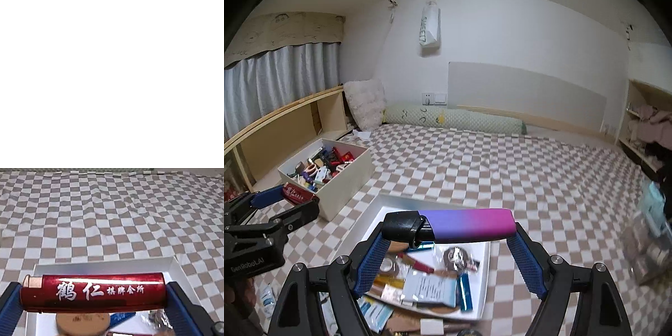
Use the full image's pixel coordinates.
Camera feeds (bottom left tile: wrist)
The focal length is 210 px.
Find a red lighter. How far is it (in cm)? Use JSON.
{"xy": [94, 292], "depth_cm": 10.5}
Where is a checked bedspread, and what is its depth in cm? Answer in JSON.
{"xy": [128, 214], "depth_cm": 68.3}
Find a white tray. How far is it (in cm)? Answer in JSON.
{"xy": [104, 265], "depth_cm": 44.7}
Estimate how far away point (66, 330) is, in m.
0.317
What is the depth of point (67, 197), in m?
0.780
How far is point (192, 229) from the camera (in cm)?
62.8
